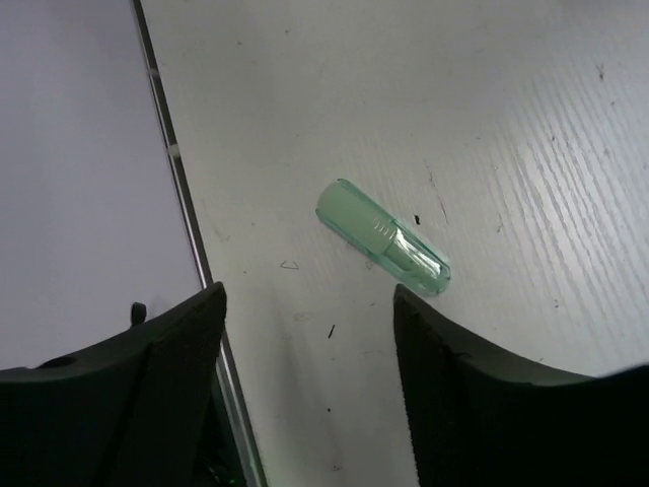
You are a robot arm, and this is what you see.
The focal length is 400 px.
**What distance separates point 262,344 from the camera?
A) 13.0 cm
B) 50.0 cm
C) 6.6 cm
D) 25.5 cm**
D)

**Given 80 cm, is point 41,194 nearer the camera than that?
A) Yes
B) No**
A)

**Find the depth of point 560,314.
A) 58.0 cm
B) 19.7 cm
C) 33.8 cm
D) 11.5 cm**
B)

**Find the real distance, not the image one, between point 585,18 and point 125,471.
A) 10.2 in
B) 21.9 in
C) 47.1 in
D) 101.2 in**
A)

